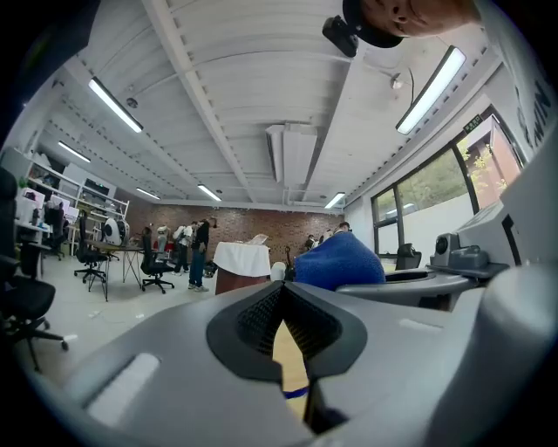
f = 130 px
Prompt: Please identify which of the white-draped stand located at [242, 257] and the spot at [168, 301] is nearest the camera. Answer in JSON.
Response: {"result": "white-draped stand located at [242, 257]"}

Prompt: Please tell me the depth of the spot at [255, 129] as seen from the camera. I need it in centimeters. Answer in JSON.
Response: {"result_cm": 189.5}

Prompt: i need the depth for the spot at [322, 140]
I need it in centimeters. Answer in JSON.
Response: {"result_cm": 197.5}

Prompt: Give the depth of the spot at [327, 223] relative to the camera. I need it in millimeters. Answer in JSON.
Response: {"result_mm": 4609}

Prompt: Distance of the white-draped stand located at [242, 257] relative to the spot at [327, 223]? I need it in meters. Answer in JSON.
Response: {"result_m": 4.170}

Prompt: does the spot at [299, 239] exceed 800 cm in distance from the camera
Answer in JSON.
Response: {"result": false}

